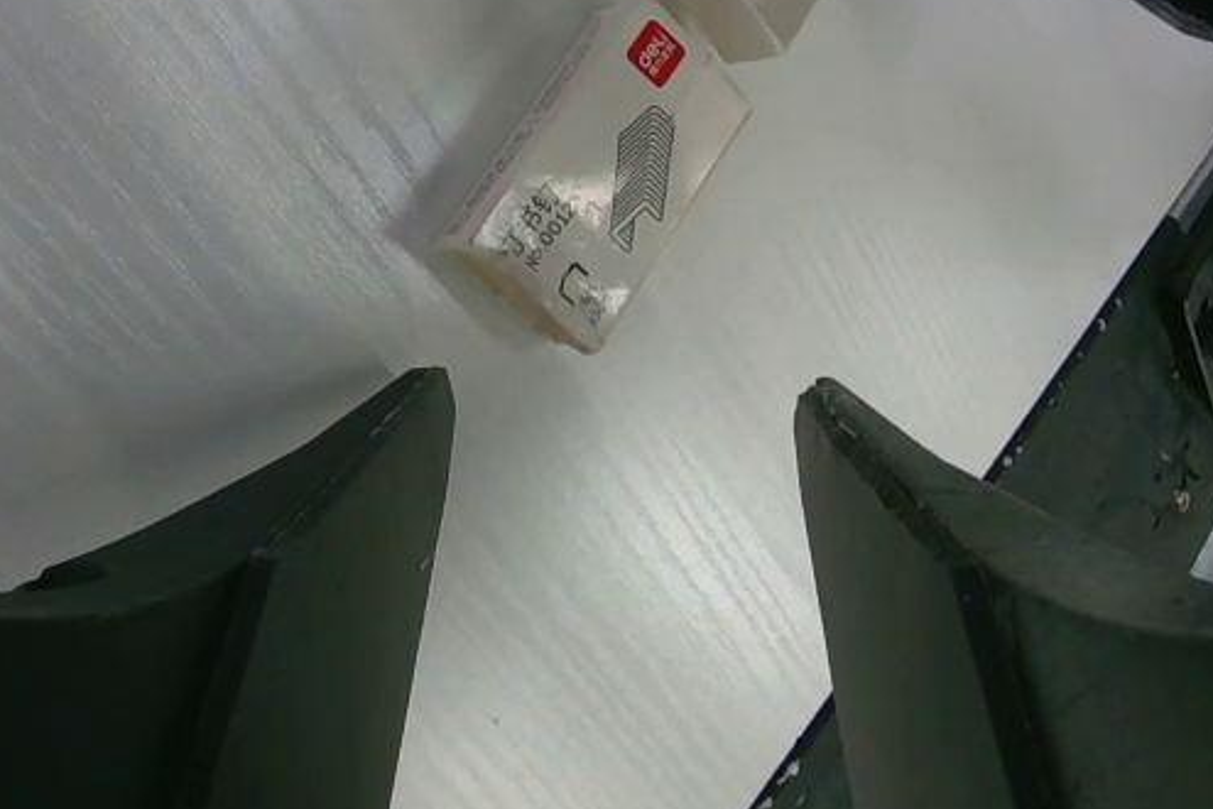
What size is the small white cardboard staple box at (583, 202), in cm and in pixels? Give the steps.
Actual size ≈ 5.4 cm
Endpoints: (513, 304), (700, 37)
Apparent size = sqrt((700 - 513)^2 + (304 - 37)^2) = 326 px
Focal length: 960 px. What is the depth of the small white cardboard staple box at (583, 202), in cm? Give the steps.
Distance = focal length * actual size / apparent size = 960 * 5.4 / 326 = 15.9 cm
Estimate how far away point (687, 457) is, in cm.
19.3
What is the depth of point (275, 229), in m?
0.139
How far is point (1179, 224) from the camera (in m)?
0.303
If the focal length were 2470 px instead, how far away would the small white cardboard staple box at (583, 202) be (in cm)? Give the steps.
Distance = focal length * actual size / apparent size = 2470 * 5.4 / 326 = 40.9 cm
